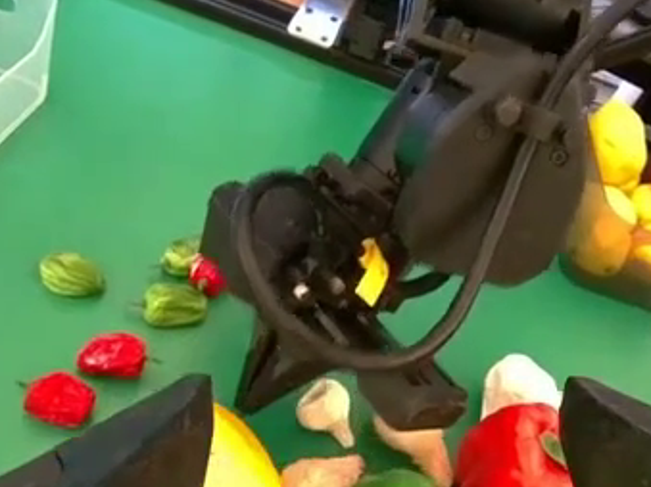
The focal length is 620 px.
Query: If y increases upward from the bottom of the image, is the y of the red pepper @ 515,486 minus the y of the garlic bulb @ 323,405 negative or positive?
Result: negative
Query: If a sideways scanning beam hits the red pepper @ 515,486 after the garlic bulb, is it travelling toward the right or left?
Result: right
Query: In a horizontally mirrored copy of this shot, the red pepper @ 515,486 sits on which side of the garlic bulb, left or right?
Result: left
